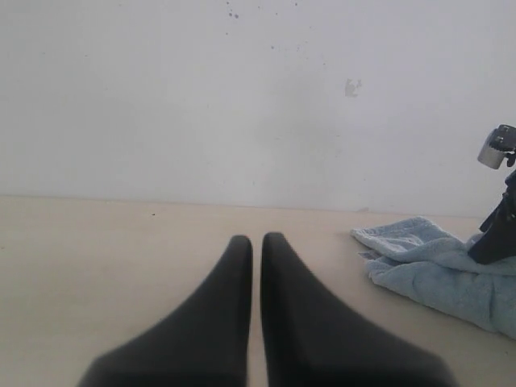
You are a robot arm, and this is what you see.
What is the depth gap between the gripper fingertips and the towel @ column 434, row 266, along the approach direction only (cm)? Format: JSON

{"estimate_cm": 30.0}

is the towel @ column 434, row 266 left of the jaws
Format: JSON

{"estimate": false}

